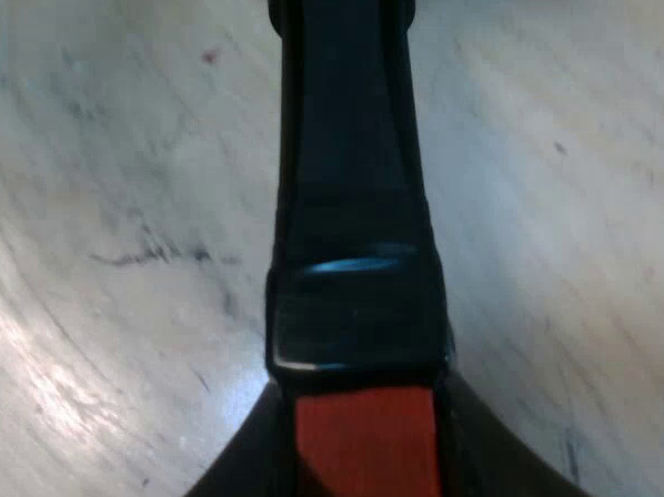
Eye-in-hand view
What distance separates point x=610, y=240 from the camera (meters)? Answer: Approx. 0.189 metres
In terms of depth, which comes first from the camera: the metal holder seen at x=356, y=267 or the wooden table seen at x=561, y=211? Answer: The metal holder
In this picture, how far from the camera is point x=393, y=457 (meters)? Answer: Approx. 0.089 metres
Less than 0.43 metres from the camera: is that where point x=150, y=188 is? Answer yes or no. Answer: Yes
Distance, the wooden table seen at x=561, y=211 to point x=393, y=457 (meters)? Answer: Approx. 0.123 metres
